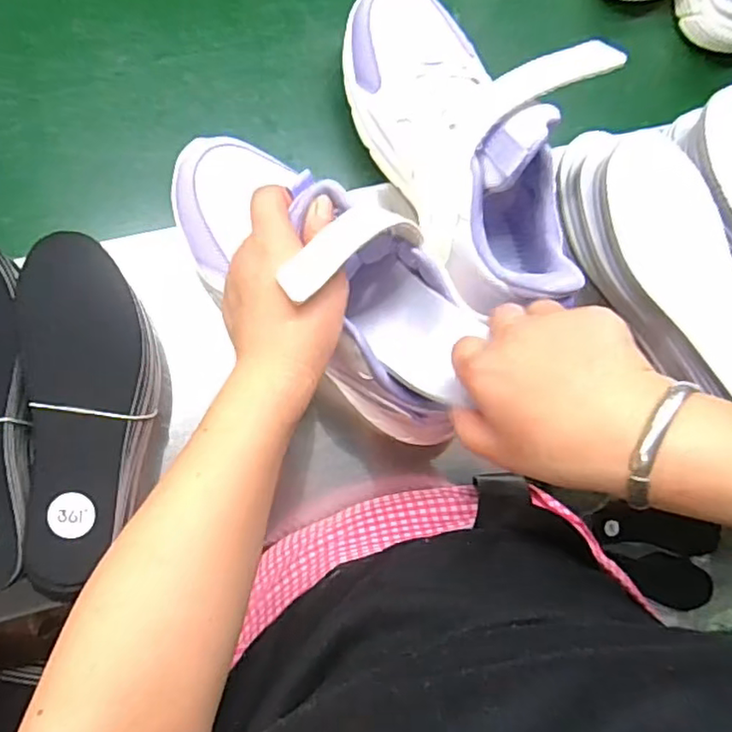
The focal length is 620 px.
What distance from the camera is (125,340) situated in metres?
0.38

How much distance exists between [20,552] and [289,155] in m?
0.34

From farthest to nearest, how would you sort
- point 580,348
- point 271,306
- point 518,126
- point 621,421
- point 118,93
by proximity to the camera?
point 118,93 → point 518,126 → point 271,306 → point 580,348 → point 621,421

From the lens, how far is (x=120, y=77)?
0.48 metres

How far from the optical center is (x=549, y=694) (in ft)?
0.61

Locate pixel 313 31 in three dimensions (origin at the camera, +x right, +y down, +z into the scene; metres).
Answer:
(-0.043, -0.260, 0.514)

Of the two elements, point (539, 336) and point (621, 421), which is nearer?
point (621, 421)

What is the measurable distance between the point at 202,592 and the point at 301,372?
113mm

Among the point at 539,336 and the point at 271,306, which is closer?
the point at 539,336

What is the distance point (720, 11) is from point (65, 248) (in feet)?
1.78

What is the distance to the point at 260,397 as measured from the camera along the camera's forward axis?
0.979 feet

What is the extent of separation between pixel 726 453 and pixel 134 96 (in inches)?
18.20

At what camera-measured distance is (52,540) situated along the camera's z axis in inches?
14.22

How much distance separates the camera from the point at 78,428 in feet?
1.23

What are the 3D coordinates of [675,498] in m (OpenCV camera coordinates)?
(0.117, 0.052, 0.242)

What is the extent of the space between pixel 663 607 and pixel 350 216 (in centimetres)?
111.0

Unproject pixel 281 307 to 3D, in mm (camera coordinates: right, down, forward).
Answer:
(-43, -28, 311)

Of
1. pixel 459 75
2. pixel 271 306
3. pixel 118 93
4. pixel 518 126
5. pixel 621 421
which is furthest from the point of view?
pixel 118 93

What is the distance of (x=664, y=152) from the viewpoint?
48.1 cm

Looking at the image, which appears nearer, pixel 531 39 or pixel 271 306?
pixel 271 306

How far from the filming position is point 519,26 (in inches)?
22.13

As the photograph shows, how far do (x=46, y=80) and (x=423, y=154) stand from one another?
0.29 meters

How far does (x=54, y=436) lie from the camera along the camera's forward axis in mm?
374
